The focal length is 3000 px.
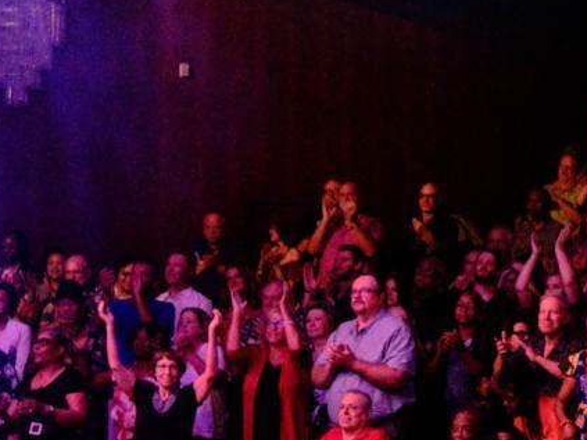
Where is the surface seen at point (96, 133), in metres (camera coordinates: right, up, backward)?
(-0.90, 0.40, -14.10)

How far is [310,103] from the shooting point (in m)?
14.5

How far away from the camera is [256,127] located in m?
14.4

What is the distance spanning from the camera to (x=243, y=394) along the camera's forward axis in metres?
11.5

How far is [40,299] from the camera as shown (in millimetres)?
12790

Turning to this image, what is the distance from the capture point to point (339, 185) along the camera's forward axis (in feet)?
42.8

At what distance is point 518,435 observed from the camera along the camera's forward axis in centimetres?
1032

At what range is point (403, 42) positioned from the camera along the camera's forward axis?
1481 cm

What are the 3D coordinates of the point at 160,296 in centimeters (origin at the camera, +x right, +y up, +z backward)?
(-55, -32, -1279)

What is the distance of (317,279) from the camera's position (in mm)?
11934

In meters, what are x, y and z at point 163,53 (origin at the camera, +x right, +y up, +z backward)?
(-0.60, 0.78, -14.18)

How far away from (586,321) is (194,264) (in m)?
3.02

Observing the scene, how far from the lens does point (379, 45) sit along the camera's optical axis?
14757 millimetres
